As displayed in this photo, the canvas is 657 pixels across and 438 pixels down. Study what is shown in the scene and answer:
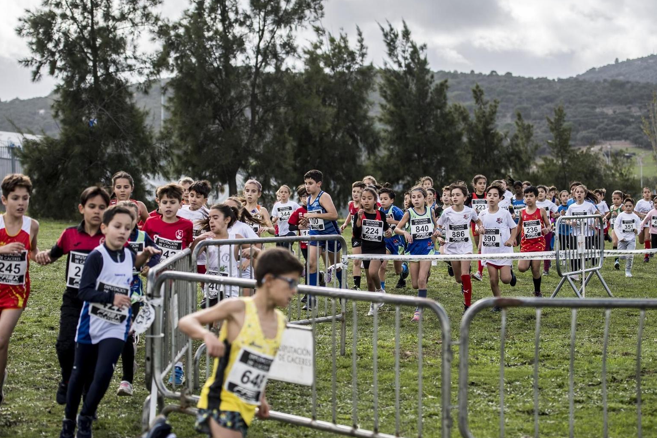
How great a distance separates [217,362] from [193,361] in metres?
2.19

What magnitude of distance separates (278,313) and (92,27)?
4062 cm

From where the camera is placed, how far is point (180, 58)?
142ft

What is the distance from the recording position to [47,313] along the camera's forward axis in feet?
38.4

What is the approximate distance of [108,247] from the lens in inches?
229

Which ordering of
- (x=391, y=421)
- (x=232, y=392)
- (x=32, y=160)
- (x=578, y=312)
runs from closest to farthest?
(x=232, y=392) → (x=391, y=421) → (x=578, y=312) → (x=32, y=160)

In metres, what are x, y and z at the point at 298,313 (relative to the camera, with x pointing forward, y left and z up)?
(8.72, 0.32, -1.02)

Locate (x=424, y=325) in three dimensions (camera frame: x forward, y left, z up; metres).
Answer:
(11.18, -1.34, -1.48)

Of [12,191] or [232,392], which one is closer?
[232,392]

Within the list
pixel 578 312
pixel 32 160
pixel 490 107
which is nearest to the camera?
pixel 578 312

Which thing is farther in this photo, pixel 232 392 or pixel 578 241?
pixel 578 241

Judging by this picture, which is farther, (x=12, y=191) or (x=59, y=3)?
(x=59, y=3)

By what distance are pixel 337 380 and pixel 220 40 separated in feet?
125

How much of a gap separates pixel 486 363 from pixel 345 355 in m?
1.49

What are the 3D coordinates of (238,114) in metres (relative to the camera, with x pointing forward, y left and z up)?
(43.89, 4.94, 5.72)

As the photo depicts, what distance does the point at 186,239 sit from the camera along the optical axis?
8.49m

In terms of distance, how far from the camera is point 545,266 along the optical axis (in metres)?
19.0

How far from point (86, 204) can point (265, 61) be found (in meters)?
39.3

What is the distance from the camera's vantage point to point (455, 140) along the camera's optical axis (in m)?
48.2

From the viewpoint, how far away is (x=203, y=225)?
10.3m

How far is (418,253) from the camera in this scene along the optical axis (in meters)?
12.4

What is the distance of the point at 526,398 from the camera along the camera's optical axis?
693 cm

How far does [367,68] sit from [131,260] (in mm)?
45465
